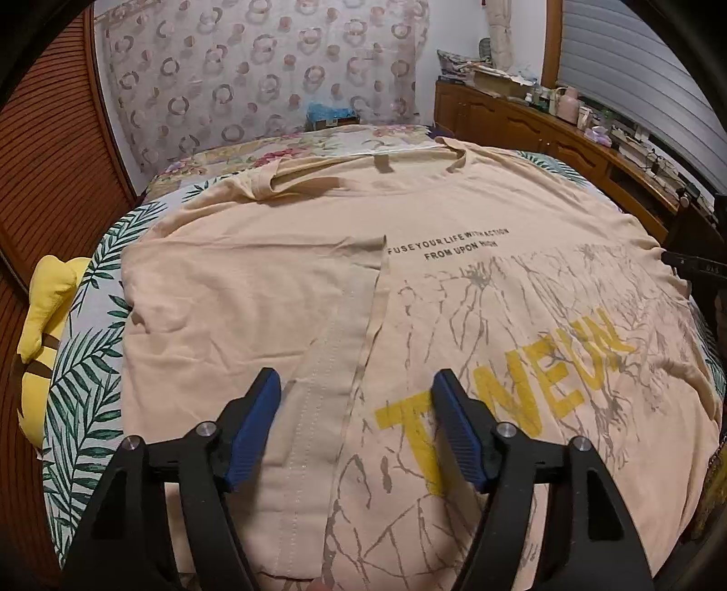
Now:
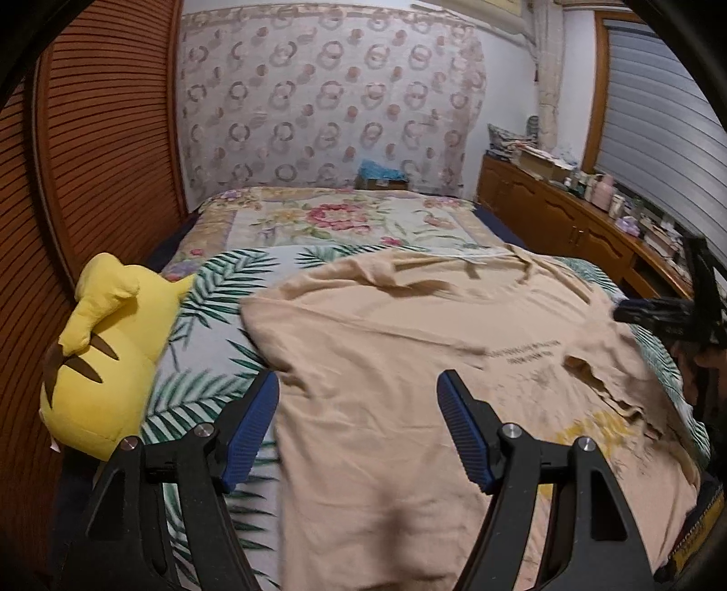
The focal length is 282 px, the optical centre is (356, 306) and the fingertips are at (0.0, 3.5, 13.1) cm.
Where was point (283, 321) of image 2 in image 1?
[150, 260]
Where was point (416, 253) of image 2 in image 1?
[310, 158]
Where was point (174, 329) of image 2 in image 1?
[74, 300]
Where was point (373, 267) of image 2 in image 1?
[253, 181]
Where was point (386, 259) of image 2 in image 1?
[271, 170]
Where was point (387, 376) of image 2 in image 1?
[244, 295]
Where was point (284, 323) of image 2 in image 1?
[150, 262]
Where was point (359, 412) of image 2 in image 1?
[205, 344]
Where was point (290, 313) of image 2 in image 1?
[157, 250]
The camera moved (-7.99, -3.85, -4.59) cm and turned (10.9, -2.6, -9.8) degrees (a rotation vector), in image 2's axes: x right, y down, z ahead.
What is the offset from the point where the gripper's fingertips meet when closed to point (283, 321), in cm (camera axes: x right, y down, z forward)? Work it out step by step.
In image 1: (150, 260)
Lens distortion: too large to triangulate
Depth ~ 21.9 cm
Right of the camera = (x - centre x) * depth / focal length = (283 - 356) * 21.9 / 282 = -5.7 cm
Down from the camera = (y - centre y) * depth / focal length = (321 - 306) * 21.9 / 282 = 1.2 cm
From the fingertips = (right, down, depth) - fingertips = (-5.7, 1.2, 21.9) - (0.0, 3.5, 13.1) = (-5.7, -2.3, 8.8) cm
Between the fingers? no
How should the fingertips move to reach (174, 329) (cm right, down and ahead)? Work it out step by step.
In image 1: (74, 300)
Lens distortion: too large to triangulate
Depth ~ 21.3 cm
Right of the camera ~ -16.2 cm
Down from the camera ~ 2.1 cm
From the fingertips = (right, down, depth) - fingertips = (-16.2, 2.1, 21.3) - (0.0, 3.5, 13.1) = (-16.2, -1.4, 8.2) cm
Between the fingers? no
